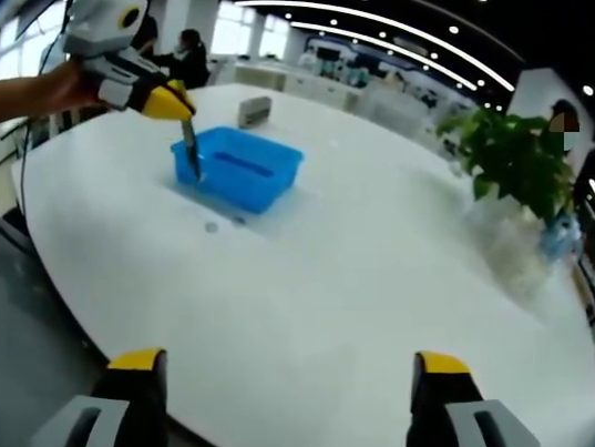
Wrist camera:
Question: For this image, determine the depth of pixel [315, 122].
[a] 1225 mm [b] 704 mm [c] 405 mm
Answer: b

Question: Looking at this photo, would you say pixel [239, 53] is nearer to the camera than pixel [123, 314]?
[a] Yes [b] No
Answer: b

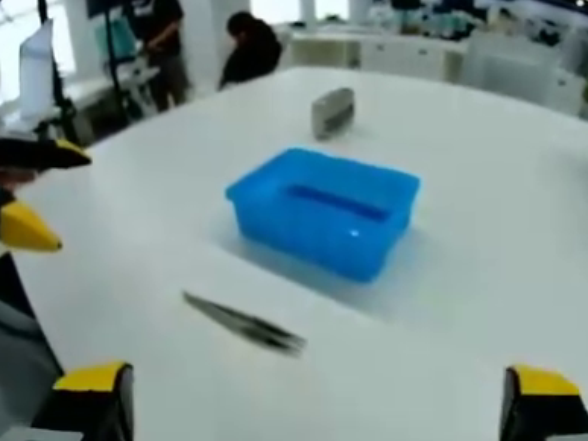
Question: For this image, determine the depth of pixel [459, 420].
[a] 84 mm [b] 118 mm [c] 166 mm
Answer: c

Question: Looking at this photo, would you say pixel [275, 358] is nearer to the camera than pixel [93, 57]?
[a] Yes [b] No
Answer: a

